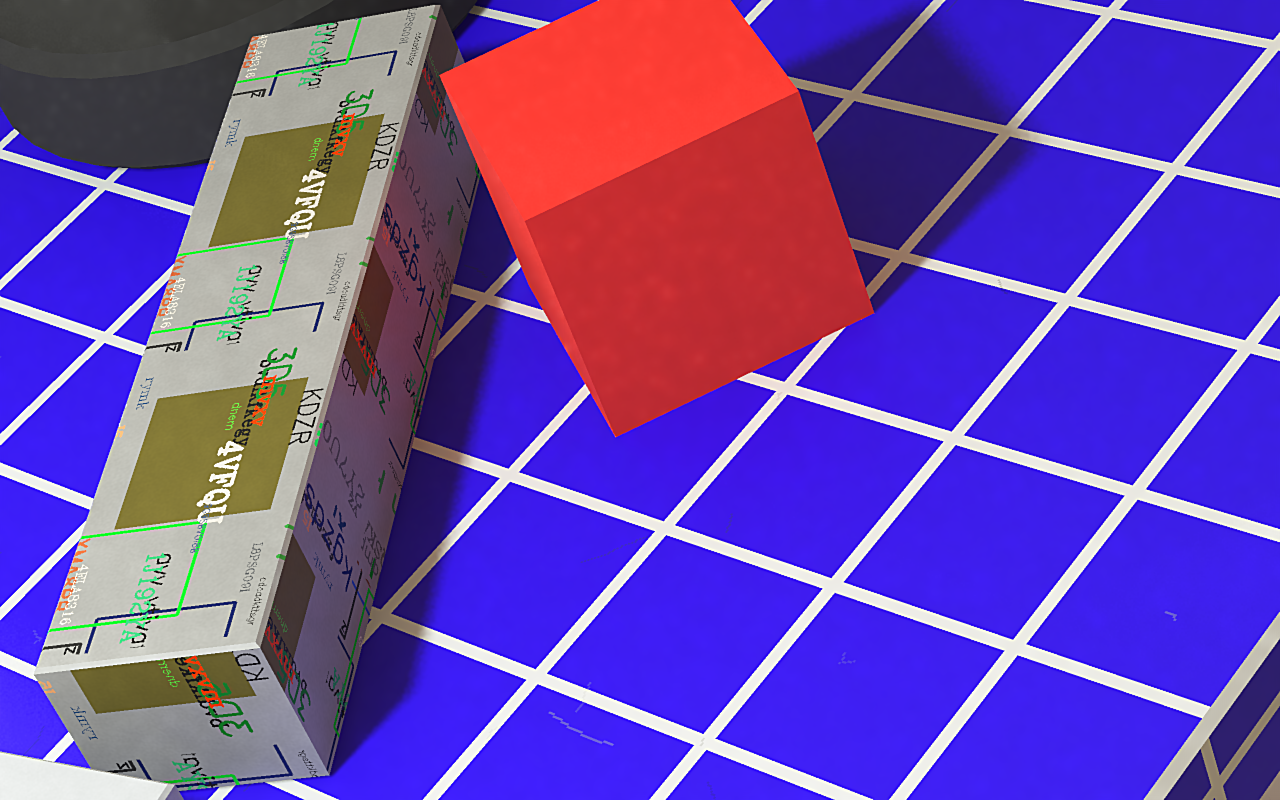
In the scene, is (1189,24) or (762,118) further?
(1189,24)

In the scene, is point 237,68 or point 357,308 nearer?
point 357,308

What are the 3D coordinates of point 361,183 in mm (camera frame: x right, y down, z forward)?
(-58, -45, 708)

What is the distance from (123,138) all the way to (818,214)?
0.20m

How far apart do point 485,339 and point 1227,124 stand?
0.16 meters

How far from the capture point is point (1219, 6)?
0.73m

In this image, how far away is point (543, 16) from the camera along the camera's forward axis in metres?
0.80

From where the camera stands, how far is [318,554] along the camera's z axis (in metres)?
0.64

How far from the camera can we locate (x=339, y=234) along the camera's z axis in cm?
69.7

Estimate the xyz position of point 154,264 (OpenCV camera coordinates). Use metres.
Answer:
(-0.111, -0.031, 0.775)

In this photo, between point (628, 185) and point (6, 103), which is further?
point (6, 103)

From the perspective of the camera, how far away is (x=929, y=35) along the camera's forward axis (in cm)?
75.1

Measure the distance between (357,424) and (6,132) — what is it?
0.672ft

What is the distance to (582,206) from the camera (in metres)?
0.65

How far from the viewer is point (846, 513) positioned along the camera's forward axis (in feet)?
2.12

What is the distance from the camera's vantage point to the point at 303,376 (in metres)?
0.67

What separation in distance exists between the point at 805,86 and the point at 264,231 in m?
0.13
